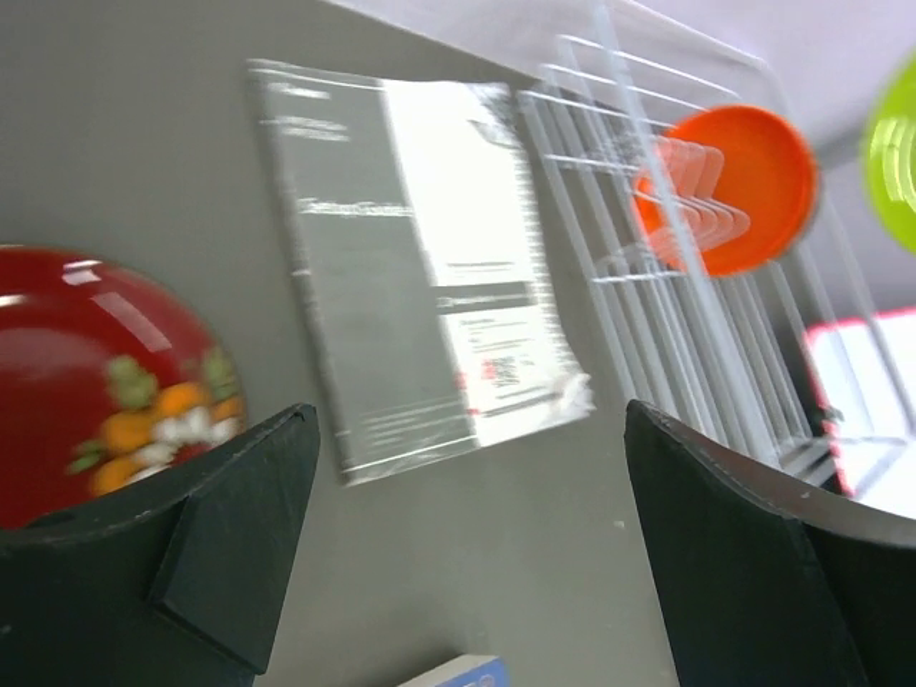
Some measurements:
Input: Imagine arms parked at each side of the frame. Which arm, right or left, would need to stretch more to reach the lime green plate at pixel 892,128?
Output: left
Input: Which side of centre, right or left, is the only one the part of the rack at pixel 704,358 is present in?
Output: right
